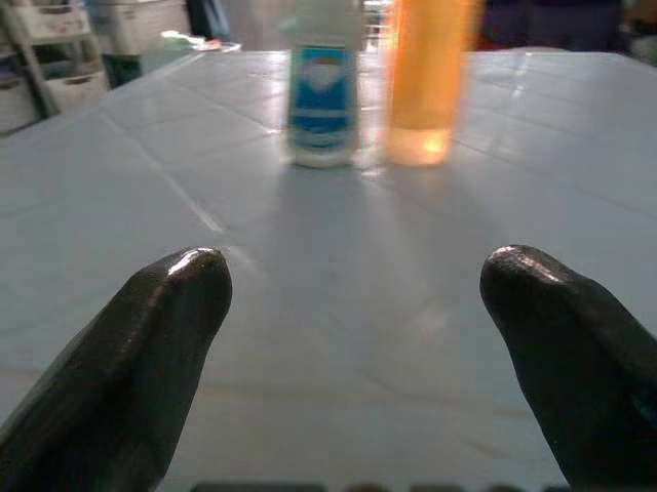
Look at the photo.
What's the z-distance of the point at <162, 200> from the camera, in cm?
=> 27.2 centimeters
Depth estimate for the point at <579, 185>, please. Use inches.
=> 10.4 inches
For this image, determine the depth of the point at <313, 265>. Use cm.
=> 20.3 centimeters
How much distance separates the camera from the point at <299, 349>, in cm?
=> 15.8 centimeters
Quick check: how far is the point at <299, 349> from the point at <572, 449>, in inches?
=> 4.0 inches
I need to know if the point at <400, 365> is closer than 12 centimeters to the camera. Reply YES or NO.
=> NO
